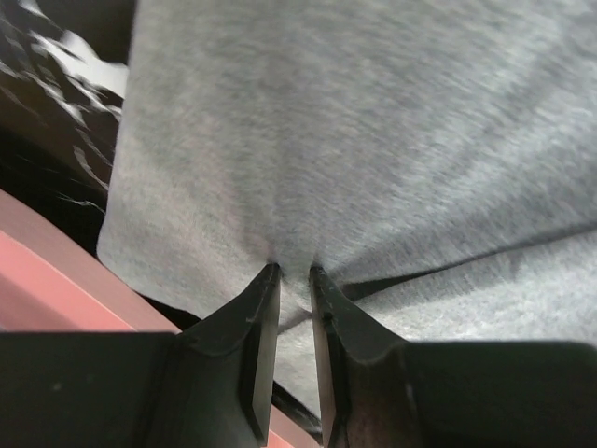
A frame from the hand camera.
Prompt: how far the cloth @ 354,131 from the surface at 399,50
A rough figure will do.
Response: 24 mm

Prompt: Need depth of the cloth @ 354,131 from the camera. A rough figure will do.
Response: 102 mm

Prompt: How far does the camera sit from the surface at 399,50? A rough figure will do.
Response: 85 mm

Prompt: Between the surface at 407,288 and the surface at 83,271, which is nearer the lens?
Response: the surface at 407,288

